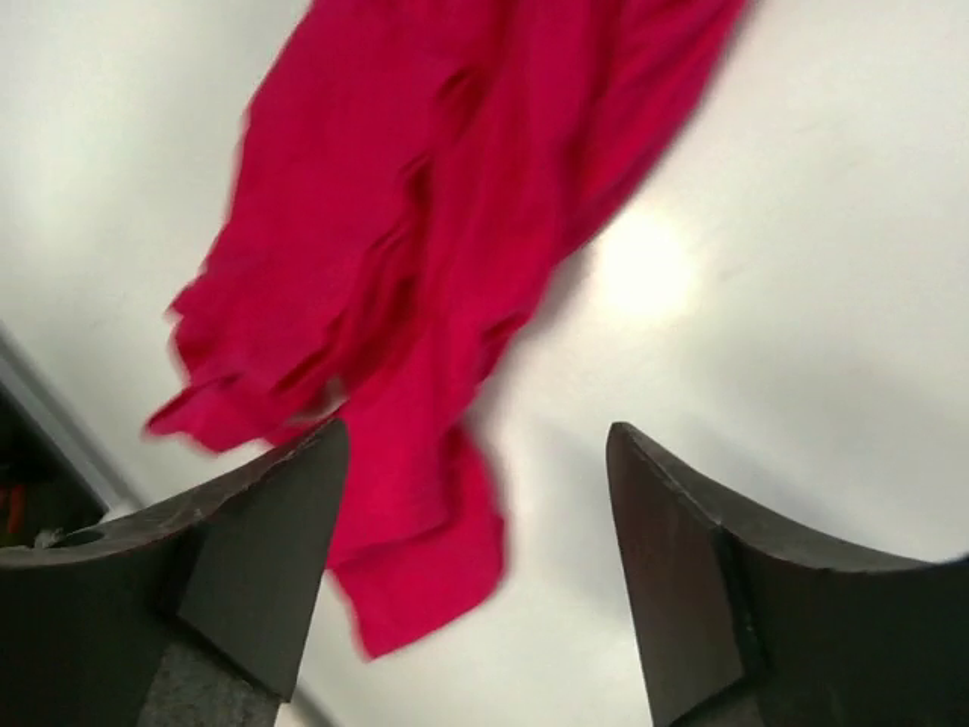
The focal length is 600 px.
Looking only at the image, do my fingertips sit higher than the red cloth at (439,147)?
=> No
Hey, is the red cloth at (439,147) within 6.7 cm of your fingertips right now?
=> No
